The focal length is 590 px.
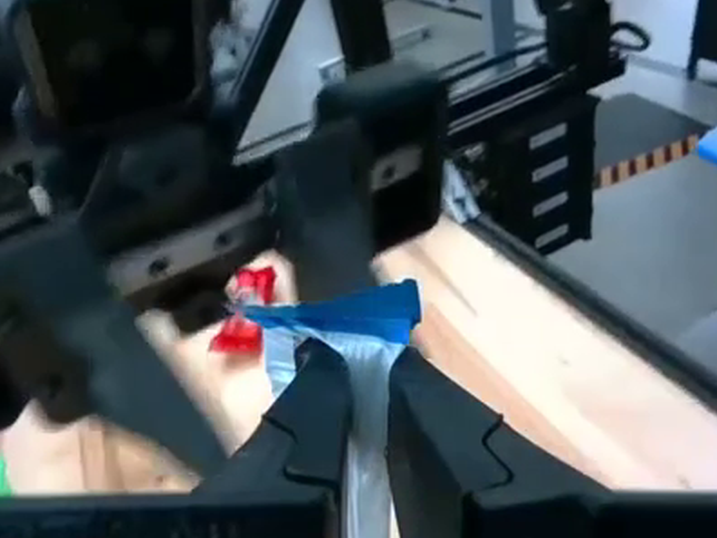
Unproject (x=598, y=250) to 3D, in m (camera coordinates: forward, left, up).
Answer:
(1.665, -0.655, 0.050)

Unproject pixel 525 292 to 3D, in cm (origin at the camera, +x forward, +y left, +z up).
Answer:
(41.8, -11.5, -1.6)

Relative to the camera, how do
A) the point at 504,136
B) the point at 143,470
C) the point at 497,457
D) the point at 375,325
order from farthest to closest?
the point at 504,136, the point at 143,470, the point at 375,325, the point at 497,457

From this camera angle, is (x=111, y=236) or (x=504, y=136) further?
(x=504, y=136)

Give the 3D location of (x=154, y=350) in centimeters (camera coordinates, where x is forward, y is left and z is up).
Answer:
(12.3, 4.4, -1.7)

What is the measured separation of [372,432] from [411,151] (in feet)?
0.38

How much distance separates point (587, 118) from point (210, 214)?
1.857 ft

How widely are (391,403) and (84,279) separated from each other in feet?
0.26

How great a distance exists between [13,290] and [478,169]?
0.54m

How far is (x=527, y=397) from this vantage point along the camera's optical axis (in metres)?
0.35

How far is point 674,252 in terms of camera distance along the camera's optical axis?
1.61 meters

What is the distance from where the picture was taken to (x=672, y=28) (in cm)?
272.7

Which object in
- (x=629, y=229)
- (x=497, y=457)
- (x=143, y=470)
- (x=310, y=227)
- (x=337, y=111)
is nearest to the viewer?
(x=497, y=457)

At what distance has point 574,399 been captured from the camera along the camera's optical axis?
1.121 feet

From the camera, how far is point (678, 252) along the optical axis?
160.5 centimetres

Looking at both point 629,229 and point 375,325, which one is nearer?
point 375,325

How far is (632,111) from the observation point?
2240 millimetres

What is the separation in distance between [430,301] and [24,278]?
1.095ft

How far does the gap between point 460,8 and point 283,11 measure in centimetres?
335.2

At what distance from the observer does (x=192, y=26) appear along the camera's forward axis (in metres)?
0.14

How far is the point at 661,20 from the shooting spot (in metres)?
2.82

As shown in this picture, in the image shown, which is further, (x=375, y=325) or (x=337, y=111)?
(x=337, y=111)

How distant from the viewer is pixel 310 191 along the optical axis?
0.496 ft
